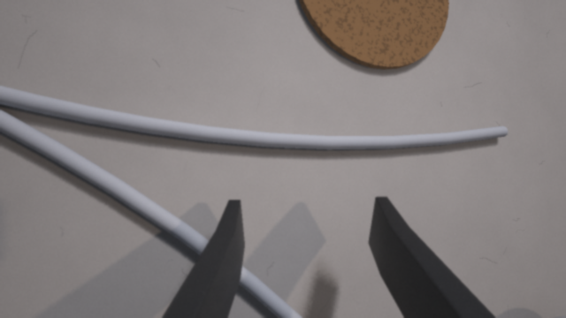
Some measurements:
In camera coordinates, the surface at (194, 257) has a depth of 127 millimetres.
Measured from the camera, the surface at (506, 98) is 188 millimetres away.
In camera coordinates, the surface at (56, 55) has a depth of 119 millimetres.
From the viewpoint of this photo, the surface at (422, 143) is 159 millimetres away.
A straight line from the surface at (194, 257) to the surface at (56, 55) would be 97 millimetres long.
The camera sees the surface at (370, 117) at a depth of 158 millimetres.
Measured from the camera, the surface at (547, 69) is 202 millimetres away.
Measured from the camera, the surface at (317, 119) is 149 millimetres away.
